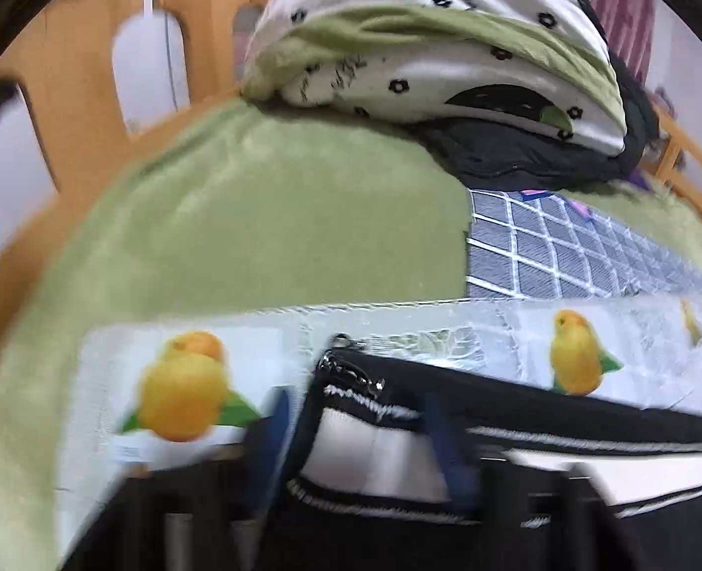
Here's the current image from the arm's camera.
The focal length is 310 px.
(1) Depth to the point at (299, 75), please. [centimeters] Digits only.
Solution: 36.6
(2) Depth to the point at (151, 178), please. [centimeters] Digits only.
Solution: 27.2
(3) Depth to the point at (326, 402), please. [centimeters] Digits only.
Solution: 12.2
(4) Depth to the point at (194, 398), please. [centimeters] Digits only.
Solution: 13.2
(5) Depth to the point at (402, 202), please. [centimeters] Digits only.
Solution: 26.2
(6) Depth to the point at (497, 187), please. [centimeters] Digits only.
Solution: 29.5
